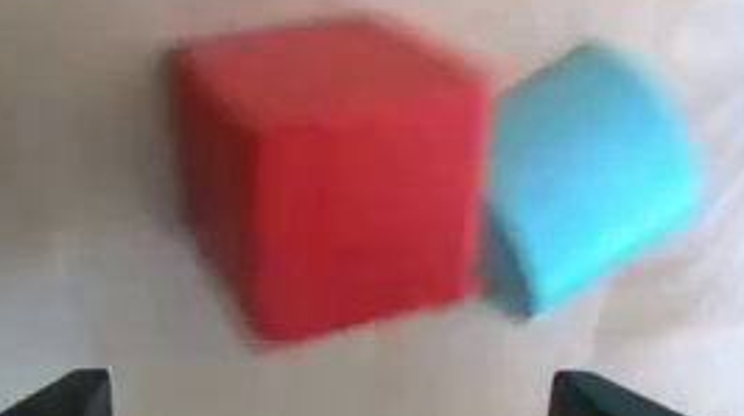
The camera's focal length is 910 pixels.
- Listing them right to left as the camera sees them, which should I name first, the blue block at pixel 597,182 or the red block at pixel 331,113?
= the blue block
- If the two objects switched spots, which would shift left in the camera's view, the red block at pixel 331,113 or the blue block at pixel 597,182?
= the blue block
